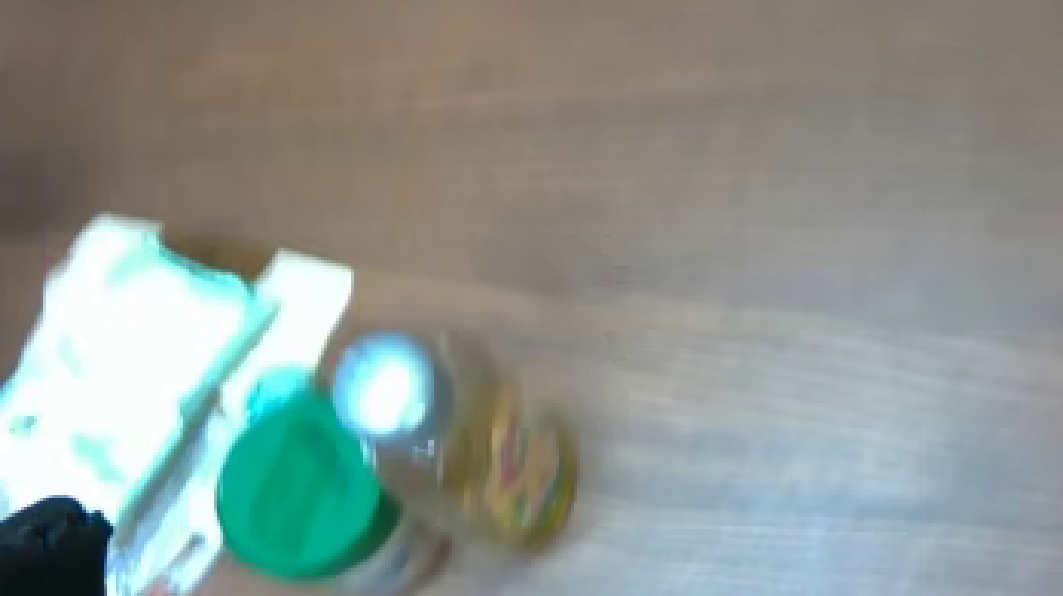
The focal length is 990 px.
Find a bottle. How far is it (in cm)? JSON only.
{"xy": [468, 444], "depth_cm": 31.5}
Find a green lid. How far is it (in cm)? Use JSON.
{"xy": [306, 511], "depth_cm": 35.5}
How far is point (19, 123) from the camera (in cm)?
56.9
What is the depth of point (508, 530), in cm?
37.5
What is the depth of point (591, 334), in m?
0.453
